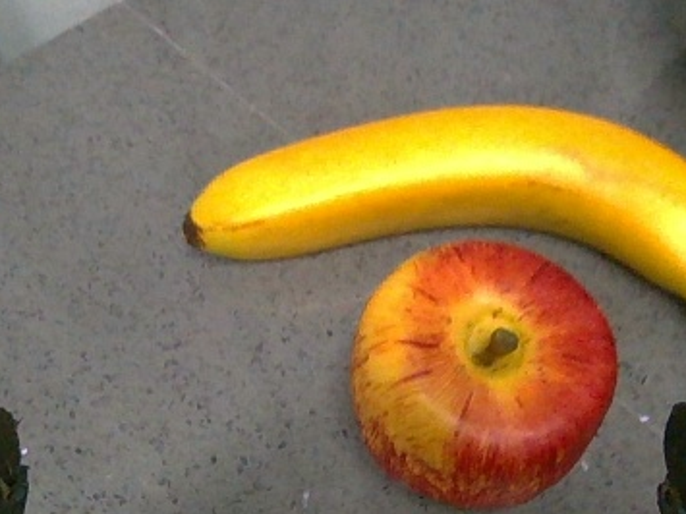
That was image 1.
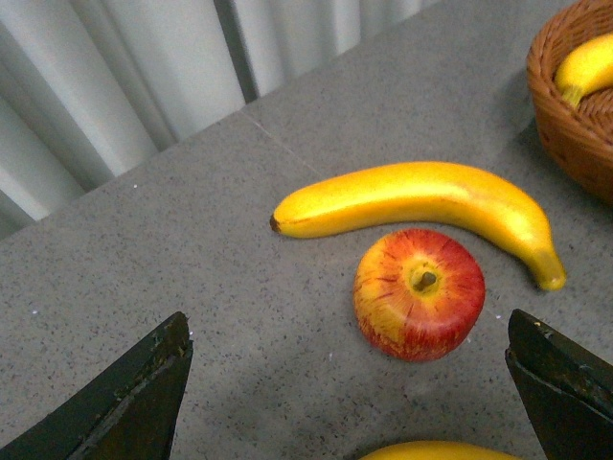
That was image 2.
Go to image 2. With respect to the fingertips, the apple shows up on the right side of the frame.
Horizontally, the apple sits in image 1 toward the right.
